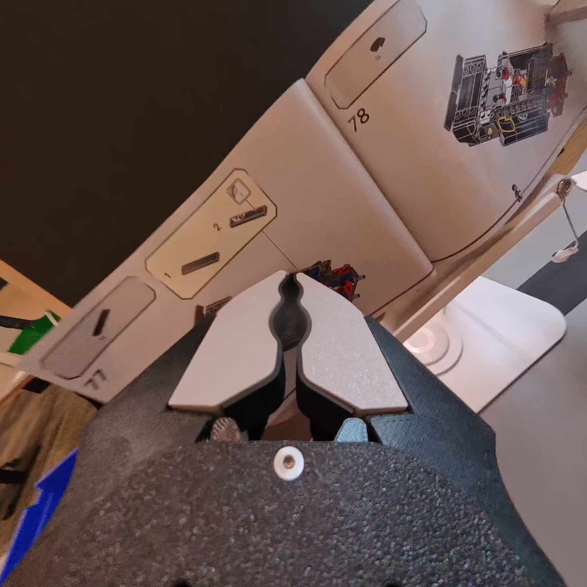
What's the depth to the stand seen at <492, 349> (centimetres)?
Answer:
25.6cm
What's the depth to the spot at pixel <410, 244> (centimetres)?
Answer:
14.0cm
What's the depth to the spot at pixel <193, 157> (centimetres)?
Answer:
11.2cm
What's the depth to the spot at pixel <32, 458> (centimetres)?
Answer:
228.3cm
What's the depth to the spot at pixel <157, 205> (centimetres)?
Answer:
11.4cm
What's the depth to the spot at pixel <61, 281> (centimetres)?
Answer:
11.5cm
Quick check: how far is the stand seen at <492, 349> from the spot at pixel <193, 157> (centimetres)?
Answer:
31.4cm
What's the z-distance of the spot at pixel <337, 477> from the camera (centimetres)?
Answer:
4.7cm
